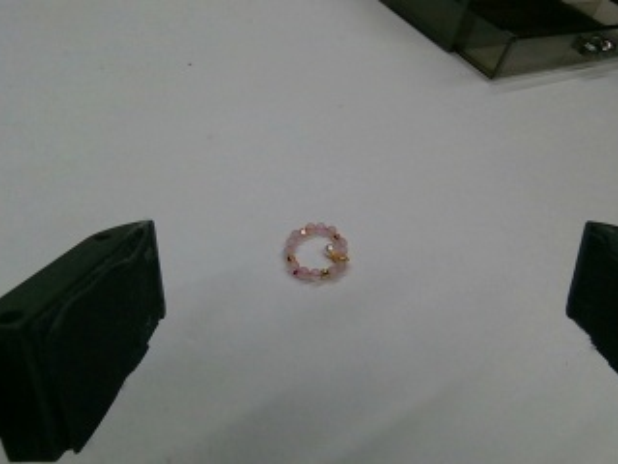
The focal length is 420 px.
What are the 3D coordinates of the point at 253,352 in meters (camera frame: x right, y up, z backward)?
(-0.018, -0.039, -0.138)

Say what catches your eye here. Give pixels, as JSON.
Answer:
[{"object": "pink bead ring", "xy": [315, 254]}]

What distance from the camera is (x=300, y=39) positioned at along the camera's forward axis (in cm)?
29.1

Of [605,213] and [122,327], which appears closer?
[122,327]

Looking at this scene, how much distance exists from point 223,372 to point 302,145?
121mm

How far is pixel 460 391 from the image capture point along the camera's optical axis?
13.8cm

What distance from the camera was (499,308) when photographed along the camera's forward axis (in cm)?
16.3

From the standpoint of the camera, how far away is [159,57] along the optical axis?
0.25m

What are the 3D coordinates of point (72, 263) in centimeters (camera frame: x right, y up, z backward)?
(-3.9, -0.5, -7.2)

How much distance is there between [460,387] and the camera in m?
0.14

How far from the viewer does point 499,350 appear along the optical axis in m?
0.15

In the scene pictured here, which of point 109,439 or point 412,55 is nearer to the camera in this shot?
point 109,439

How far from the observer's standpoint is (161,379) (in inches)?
5.08

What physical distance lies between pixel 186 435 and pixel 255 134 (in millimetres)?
142

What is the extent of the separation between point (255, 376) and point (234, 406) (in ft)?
0.04

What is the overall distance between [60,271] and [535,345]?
15.7cm

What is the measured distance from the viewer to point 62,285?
0.213 feet

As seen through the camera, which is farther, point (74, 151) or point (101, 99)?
point (101, 99)
